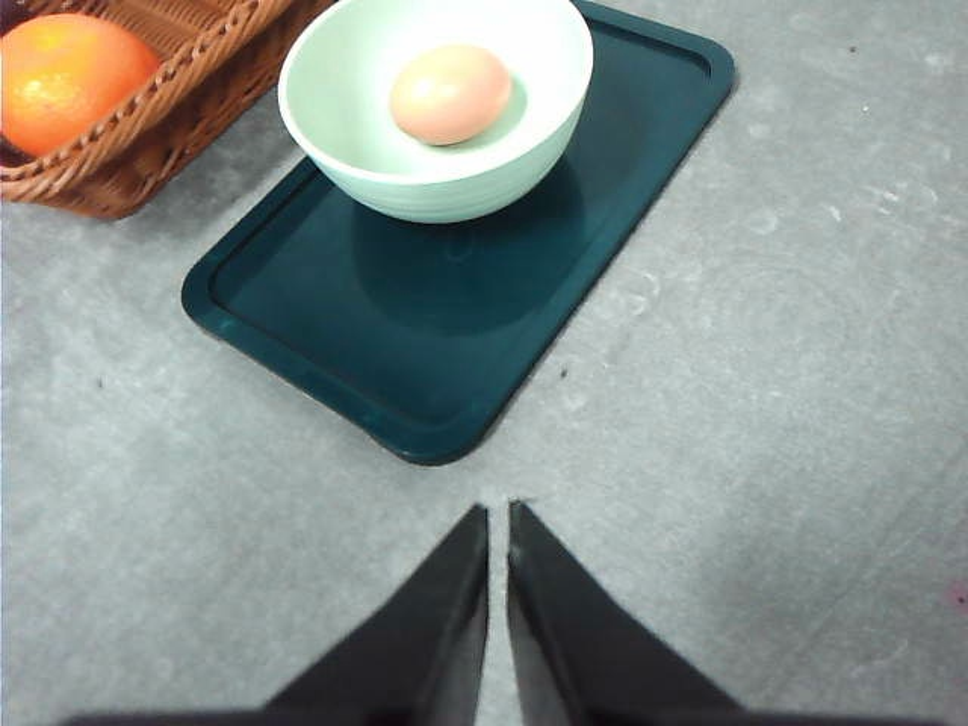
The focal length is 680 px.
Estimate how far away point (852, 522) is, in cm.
24.7
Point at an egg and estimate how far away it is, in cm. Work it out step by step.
Location: (449, 94)
Edges: (394, 121), (505, 66)
Apparent size = √((505 − 394)² + (121 − 66)²) = 124 px
Real size ≈ 5.7 cm
Depth = focal length × real size ÷ apparent size = 680 × 5.7 ÷ 124 = 31.3 cm
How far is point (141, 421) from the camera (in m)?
0.295
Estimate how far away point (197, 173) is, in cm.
36.3
